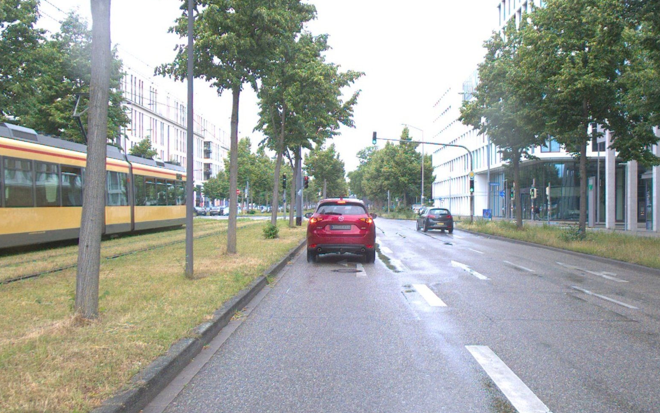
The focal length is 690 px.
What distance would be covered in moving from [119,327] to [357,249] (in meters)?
10.3

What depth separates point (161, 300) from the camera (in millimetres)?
8614

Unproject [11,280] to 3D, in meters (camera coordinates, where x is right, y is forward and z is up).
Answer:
(-5.72, 12.62, -1.26)

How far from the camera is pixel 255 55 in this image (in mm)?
17861

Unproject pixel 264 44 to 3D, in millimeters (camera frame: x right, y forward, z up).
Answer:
(-1692, 17962, 4029)

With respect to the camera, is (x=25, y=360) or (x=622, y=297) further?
(x=622, y=297)

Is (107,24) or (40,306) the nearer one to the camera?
(107,24)

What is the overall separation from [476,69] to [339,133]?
28.3ft

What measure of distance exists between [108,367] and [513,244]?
23870mm

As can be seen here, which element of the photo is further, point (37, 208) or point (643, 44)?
point (37, 208)

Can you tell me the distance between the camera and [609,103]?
2690 centimetres

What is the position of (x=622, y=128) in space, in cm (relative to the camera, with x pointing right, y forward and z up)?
(1142, 2626, 290)

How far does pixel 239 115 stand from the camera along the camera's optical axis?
17691mm

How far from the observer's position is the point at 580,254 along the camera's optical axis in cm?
2187

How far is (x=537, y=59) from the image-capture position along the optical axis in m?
26.6

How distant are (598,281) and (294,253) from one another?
929 centimetres

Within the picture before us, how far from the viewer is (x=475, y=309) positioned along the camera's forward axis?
9990mm

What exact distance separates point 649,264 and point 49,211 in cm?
1676

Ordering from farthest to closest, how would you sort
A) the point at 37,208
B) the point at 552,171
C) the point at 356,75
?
the point at 552,171 > the point at 356,75 > the point at 37,208

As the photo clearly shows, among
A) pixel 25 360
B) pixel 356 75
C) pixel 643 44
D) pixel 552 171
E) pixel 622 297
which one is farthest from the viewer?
pixel 552 171

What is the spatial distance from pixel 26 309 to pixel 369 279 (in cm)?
680

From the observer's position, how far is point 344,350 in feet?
23.7

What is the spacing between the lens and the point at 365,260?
62.0 feet
